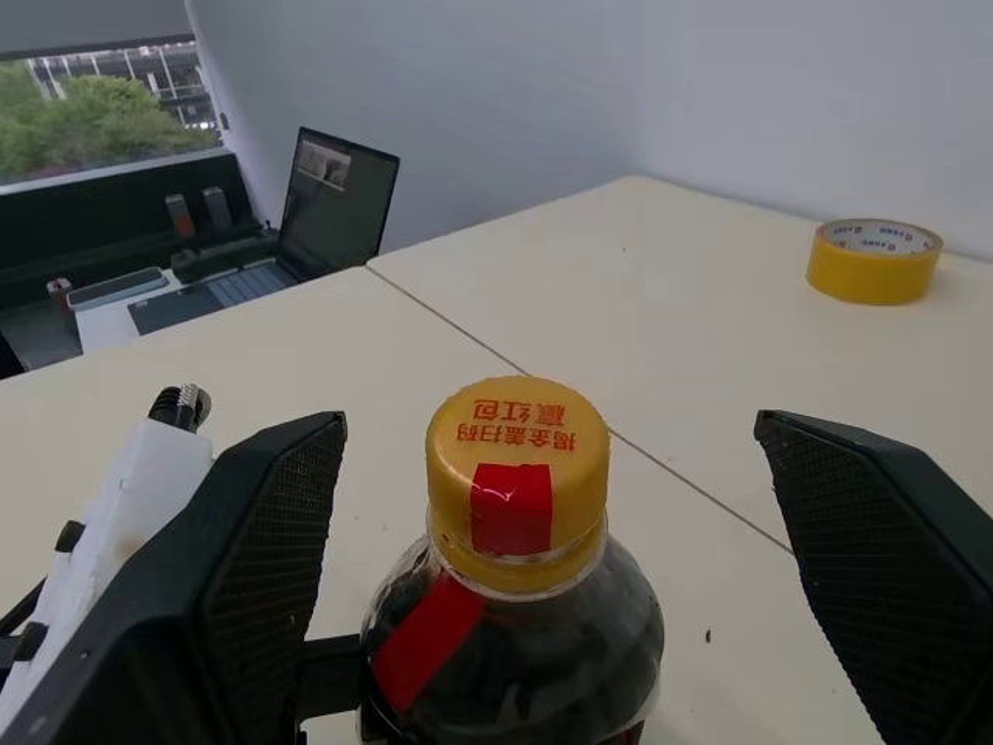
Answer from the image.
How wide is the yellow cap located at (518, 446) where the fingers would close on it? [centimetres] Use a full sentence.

The breadth of the yellow cap located at (518, 446) is about 2.4 centimetres.

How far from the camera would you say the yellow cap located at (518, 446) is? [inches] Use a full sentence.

The yellow cap located at (518, 446) has a depth from the camera of 3.2 inches.

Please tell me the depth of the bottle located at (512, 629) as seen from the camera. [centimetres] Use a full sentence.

The estimated depth of the bottle located at (512, 629) from the camera is 9.3 centimetres.

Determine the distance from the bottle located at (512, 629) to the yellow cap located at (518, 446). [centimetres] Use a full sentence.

A string stretched from the bottle located at (512, 629) to the yellow cap located at (518, 446) would measure 3.2 centimetres.

